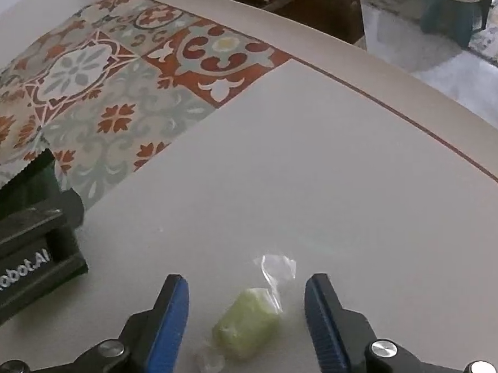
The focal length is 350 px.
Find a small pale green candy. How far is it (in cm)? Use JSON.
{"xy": [246, 327], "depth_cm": 11.6}
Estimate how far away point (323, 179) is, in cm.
15.3
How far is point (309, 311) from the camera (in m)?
0.105
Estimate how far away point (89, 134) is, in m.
0.201
